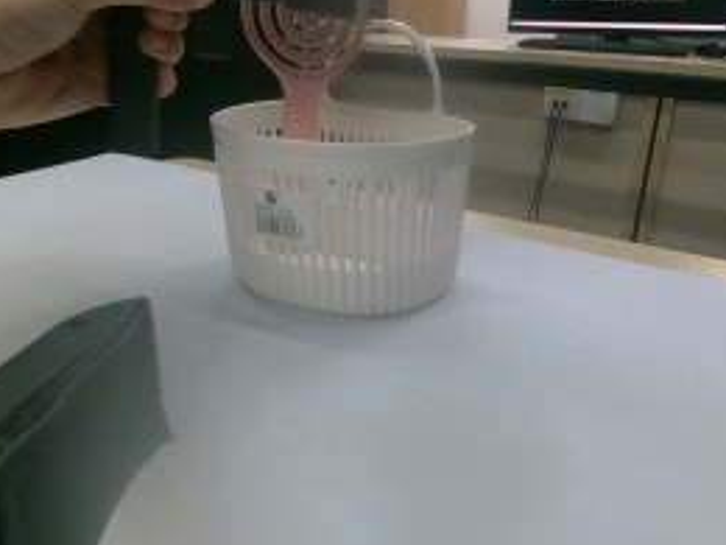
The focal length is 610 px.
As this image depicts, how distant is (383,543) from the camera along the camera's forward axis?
203mm

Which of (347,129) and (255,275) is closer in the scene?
(255,275)

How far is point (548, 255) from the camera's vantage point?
0.436m

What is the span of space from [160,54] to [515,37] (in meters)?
1.746

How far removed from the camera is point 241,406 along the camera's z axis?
0.898ft

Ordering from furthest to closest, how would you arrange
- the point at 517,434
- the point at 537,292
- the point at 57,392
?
the point at 537,292 > the point at 517,434 > the point at 57,392

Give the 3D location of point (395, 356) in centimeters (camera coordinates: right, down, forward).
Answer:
(1.7, 4.3, 31.0)

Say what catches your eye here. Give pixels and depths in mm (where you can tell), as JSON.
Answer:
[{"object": "basket", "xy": [344, 208], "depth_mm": 318}, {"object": "raised handle", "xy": [434, 74]}]

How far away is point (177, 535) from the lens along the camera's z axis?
0.208 meters

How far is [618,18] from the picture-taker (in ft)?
5.374

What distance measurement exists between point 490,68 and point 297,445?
141.6cm

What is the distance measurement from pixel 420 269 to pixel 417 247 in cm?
1.5

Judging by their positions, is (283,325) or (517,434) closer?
(517,434)

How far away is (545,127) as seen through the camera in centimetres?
148.3

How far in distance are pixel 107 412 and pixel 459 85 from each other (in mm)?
1588

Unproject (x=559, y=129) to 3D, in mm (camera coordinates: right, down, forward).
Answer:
(486, -351, 1467)

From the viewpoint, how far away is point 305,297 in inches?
13.61

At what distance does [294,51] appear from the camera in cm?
34.3
